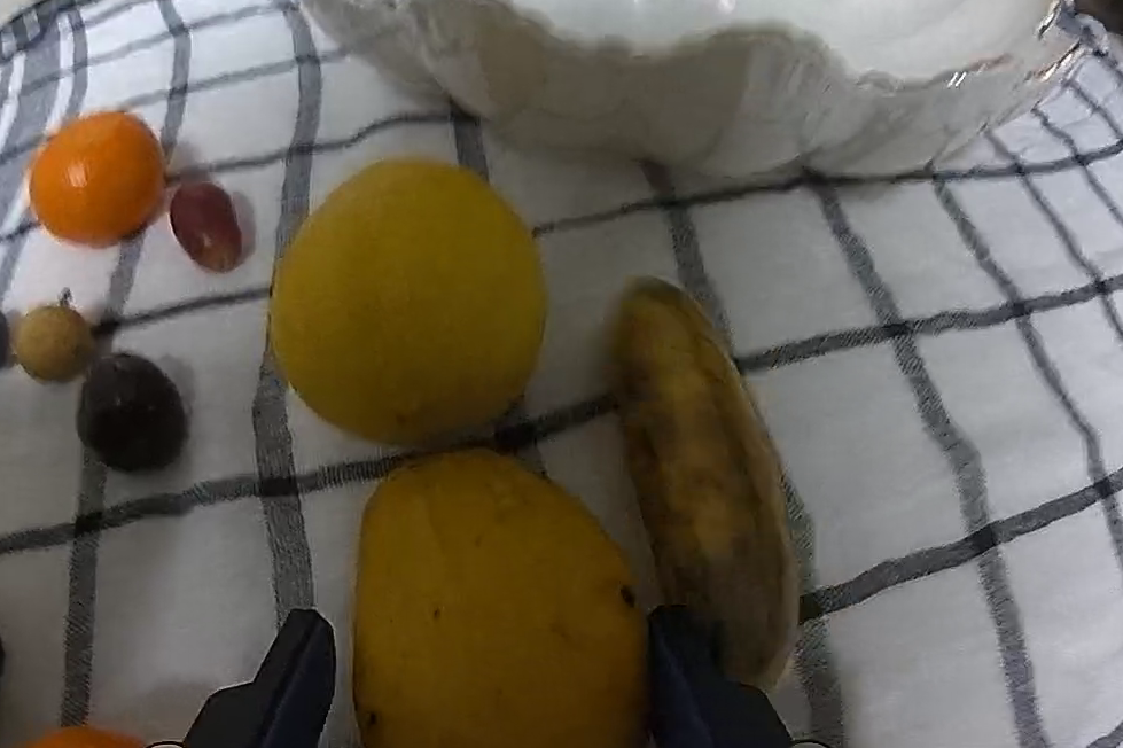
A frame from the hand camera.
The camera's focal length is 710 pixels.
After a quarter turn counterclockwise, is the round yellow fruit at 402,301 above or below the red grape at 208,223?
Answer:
above
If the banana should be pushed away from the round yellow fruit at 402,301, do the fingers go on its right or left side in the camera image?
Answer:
left
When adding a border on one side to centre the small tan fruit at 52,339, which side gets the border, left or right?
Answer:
left
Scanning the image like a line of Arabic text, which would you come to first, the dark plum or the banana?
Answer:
the banana
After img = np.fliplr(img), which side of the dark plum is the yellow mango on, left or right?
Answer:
left
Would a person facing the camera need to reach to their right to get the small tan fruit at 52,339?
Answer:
yes
